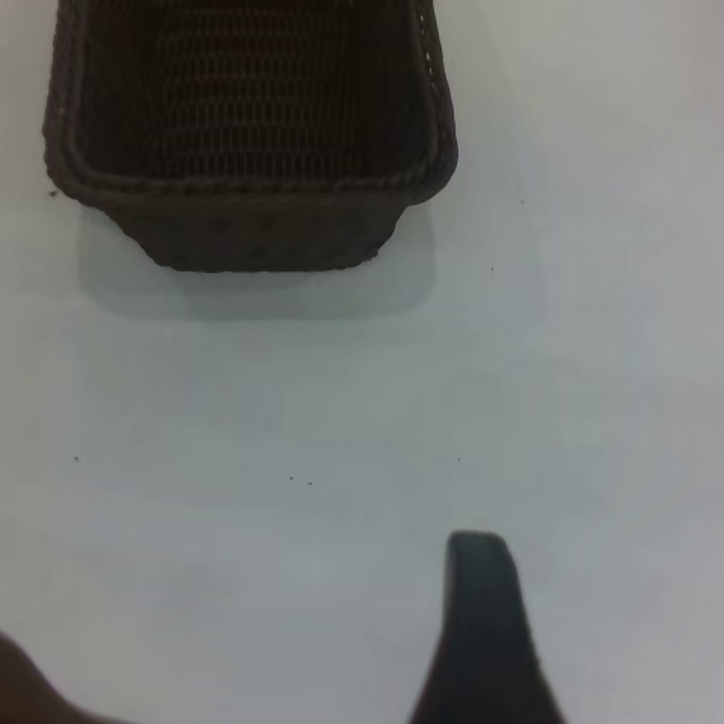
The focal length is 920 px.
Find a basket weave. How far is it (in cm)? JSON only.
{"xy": [249, 134], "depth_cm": 54.4}
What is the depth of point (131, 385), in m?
0.477
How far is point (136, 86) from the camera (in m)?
0.526
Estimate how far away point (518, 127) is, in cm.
59.7
